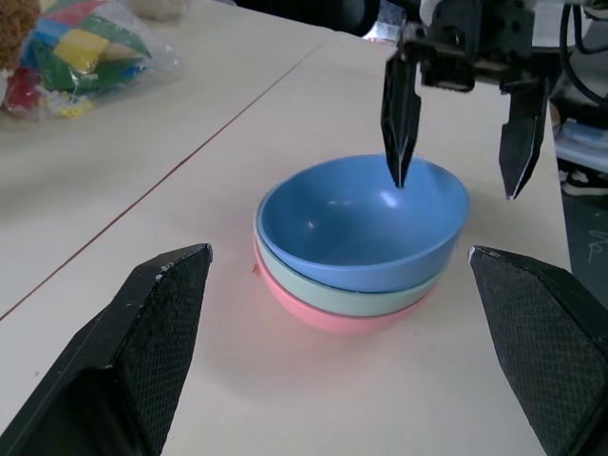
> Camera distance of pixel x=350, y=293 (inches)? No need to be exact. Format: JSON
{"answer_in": 8}
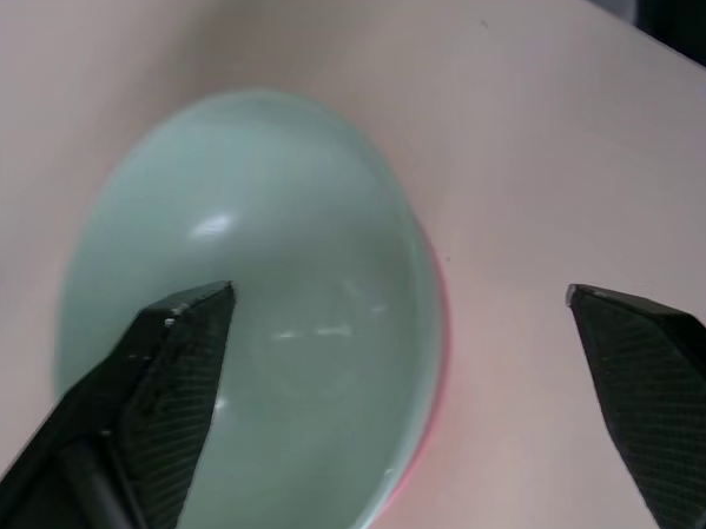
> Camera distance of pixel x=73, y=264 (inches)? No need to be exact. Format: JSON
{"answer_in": 6}
